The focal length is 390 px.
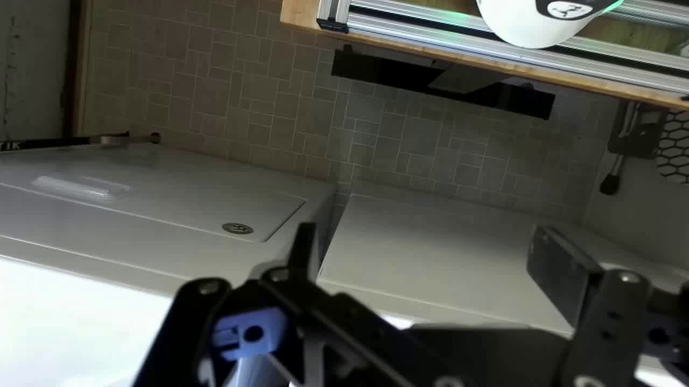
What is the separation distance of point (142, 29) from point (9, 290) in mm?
953

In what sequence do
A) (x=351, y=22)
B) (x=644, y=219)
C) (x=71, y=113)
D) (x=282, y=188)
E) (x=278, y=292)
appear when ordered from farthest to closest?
(x=71, y=113), (x=644, y=219), (x=282, y=188), (x=351, y=22), (x=278, y=292)

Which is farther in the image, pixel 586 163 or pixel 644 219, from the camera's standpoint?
pixel 586 163

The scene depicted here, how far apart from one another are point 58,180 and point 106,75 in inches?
26.52

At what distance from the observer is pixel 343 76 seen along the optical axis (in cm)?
109.4

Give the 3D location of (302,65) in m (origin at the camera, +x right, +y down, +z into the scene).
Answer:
(-0.127, -0.362, 1.103)

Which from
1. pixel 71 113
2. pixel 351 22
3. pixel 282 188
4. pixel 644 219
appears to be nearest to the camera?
pixel 351 22

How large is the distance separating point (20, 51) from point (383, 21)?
3.068 ft

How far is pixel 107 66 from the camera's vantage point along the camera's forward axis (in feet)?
3.714

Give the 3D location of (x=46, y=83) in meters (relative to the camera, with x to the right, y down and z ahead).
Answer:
(-0.772, -0.286, 1.012)

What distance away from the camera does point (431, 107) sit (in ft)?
3.676

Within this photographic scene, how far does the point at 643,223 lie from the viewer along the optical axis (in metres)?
0.988

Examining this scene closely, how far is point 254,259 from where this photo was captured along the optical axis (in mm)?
487

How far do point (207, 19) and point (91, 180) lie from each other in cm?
64.7

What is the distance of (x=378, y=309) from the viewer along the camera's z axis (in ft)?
1.265

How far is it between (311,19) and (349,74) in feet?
1.971

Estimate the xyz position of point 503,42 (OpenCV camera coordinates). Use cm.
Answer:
(18.9, -18.5, 47.9)

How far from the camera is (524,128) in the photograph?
114.3cm

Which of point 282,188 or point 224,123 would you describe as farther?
point 224,123

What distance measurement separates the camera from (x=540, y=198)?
1.176 m

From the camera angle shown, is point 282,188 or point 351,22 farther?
point 282,188

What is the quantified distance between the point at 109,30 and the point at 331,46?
63.3 cm

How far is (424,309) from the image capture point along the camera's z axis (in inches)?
15.98
